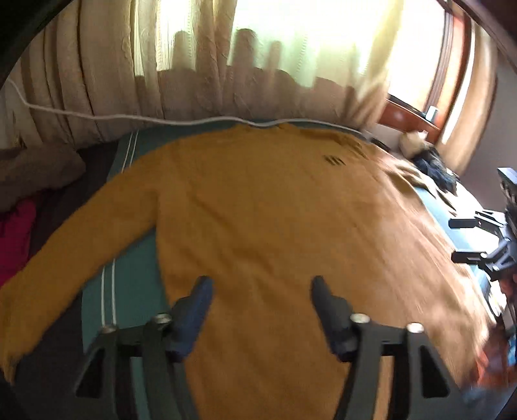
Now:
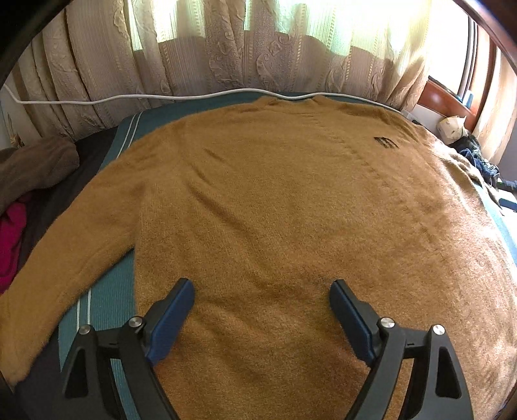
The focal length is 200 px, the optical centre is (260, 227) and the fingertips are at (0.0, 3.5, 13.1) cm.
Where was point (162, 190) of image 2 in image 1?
[169, 199]
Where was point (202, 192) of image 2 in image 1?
[200, 200]
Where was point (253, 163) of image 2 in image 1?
[236, 179]
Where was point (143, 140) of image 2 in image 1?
[146, 156]
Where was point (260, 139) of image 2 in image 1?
[239, 159]
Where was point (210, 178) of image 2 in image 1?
[205, 190]
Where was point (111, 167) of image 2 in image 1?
[121, 177]
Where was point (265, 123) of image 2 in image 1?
[242, 146]
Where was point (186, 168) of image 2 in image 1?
[186, 182]
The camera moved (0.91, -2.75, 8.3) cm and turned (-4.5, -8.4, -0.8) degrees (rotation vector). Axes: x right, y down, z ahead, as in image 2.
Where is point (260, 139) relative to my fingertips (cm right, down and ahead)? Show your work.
Same point in image 1: (239, 159)
Lens distortion: small
With the camera's turn undone = (239, 159) rotated by (4.5, 8.4, 0.8) degrees = (269, 141)
Parallax in x = 269 - 260 = 9 px, too small to triangulate
Depth by eye ≈ 21.9 cm
Right of the camera ≈ 0.0 cm
Down from the camera ≈ -10.4 cm
Offset = (right, down, depth) - fingertips = (0.0, -10.4, 21.9) - (0.0, 3.5, 13.1) = (0.0, -13.9, 8.8) cm
Between the fingers? no
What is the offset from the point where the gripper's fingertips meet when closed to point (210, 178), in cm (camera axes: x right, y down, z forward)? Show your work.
Same point in image 1: (205, 190)
Lens distortion: too large to triangulate
Depth by eye ≈ 17.1 cm
Right of the camera ≈ -4.5 cm
Down from the camera ≈ -4.4 cm
Offset = (right, down, depth) - fingertips = (-4.5, -4.4, 17.1) - (0.0, 3.5, 13.1) = (-4.5, -7.9, 4.0) cm
Between the fingers? no
